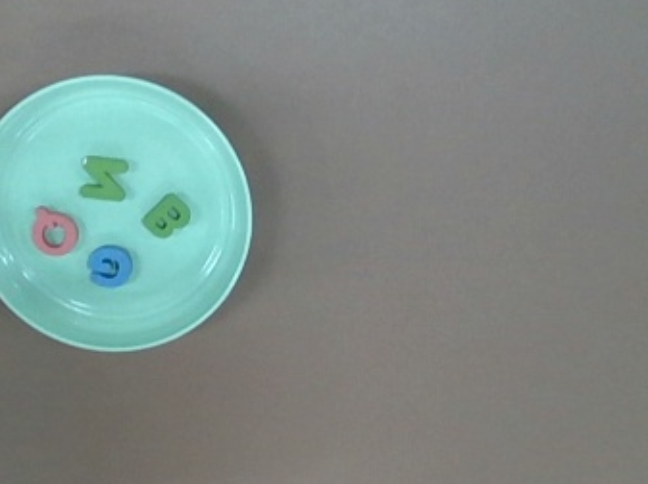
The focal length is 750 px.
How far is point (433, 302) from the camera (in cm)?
56.9
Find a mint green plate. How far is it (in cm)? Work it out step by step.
Location: (191, 252)
Endpoints: (109, 77), (109, 350)
Apparent size = 350 - 77 = 273 px
Actual size: about 19.7 cm
Distance = focal length * actual size / apparent size = 750 * 19.7 / 273 = 54.1 cm
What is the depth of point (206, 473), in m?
0.606
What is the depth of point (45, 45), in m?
0.511
